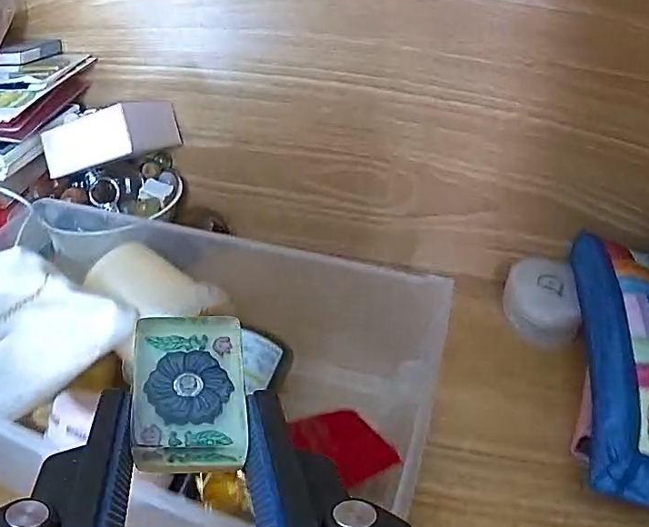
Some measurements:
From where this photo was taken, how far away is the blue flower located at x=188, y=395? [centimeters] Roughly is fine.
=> 12 centimeters.
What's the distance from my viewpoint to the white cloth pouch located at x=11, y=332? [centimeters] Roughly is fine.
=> 24 centimeters.
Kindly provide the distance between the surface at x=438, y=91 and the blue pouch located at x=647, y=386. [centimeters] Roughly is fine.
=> 22 centimeters.
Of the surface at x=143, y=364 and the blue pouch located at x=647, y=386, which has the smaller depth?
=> The surface at x=143, y=364.
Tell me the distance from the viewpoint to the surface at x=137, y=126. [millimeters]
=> 344 millimeters.
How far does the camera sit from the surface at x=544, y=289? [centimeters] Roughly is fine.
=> 37 centimeters.
